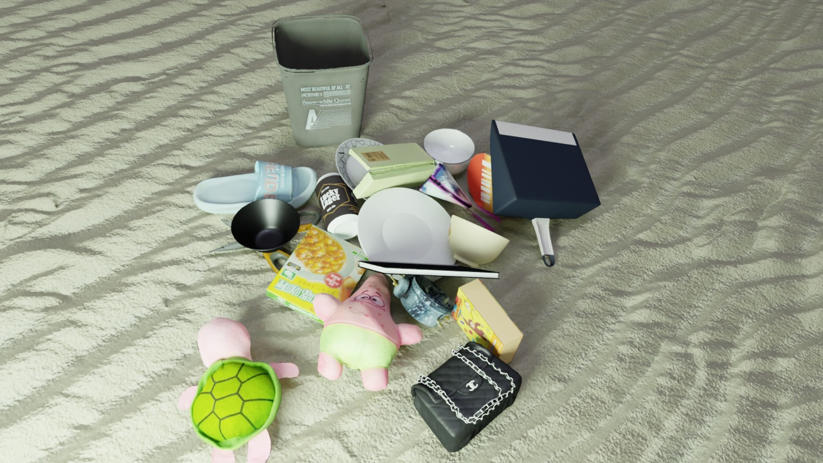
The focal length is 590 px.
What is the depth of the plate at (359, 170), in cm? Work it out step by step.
Edge pixels: (335, 155), (411, 165)
Real span ~ 16.0 cm
Span in the image = sqrt((411 - 335)**2 + (165 - 155)**2) = 77 px
Depth = focal length * real span / span in the image = 590 * 16.0 / 77 = 122.6 cm
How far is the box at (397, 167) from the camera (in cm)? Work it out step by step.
Edge pixels: (349, 150), (435, 167)
Real span ~ 17.7 cm
Span in the image = sqrt((435 - 349)**2 + (167 - 150)**2) = 88 px
Depth = focal length * real span / span in the image = 590 * 17.7 / 88 = 118.7 cm
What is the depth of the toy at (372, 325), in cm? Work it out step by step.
Edge pixels: (374, 273), (373, 391)
Real span ~ 19.9 cm
Span in the image = sqrt((374 - 373)**2 + (391 - 273)**2) = 118 px
Depth = focal length * real span / span in the image = 590 * 19.9 / 118 = 99.5 cm
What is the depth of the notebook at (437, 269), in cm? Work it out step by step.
Edge pixels: (360, 267), (498, 272)
Real span ~ 23.8 cm
Span in the image = sqrt((498 - 360)**2 + (272 - 267)**2) = 138 px
Depth = focal length * real span / span in the image = 590 * 23.8 / 138 = 101.8 cm
